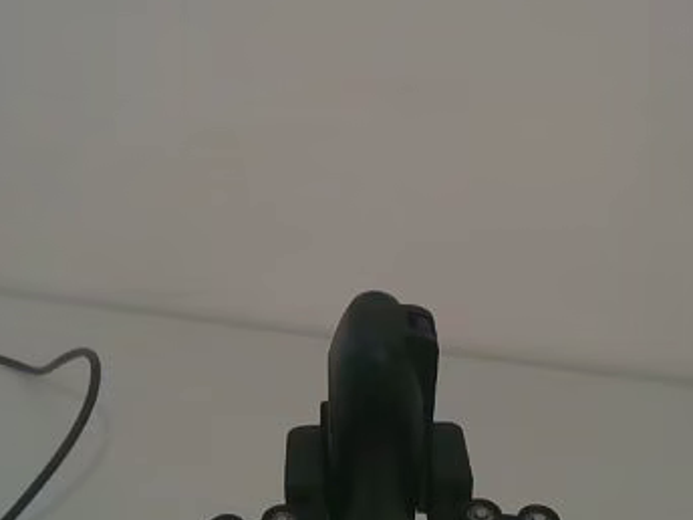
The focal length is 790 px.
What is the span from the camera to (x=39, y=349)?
484mm

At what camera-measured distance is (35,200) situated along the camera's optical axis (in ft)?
1.831

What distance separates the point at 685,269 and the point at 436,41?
0.200m

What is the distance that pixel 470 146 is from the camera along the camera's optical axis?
47.3 centimetres

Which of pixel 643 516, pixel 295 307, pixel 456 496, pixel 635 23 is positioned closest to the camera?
pixel 456 496

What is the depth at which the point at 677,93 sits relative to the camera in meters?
0.435

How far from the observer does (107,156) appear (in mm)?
531

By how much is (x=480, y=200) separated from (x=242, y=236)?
16.0cm

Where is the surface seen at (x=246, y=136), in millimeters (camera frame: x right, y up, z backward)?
(-63, 77, -503)

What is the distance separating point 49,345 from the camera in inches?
19.31

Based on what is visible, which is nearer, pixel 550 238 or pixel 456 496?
pixel 456 496

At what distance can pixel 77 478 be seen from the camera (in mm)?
372

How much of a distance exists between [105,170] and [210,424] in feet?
0.690

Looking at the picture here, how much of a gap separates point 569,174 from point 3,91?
368 mm

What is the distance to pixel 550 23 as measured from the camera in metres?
0.435

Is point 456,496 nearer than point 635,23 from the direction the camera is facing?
Yes

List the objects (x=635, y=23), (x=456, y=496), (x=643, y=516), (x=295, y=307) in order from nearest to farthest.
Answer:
(x=456, y=496)
(x=643, y=516)
(x=635, y=23)
(x=295, y=307)

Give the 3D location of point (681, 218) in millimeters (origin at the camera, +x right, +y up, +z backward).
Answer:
(195, 24, -462)

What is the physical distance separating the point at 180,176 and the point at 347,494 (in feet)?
1.304

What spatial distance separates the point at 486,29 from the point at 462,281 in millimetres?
156

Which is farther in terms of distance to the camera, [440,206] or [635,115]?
[440,206]

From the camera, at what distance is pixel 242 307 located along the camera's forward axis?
1.813 ft

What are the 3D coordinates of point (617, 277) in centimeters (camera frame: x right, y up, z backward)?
(16.6, -1.1, -48.5)
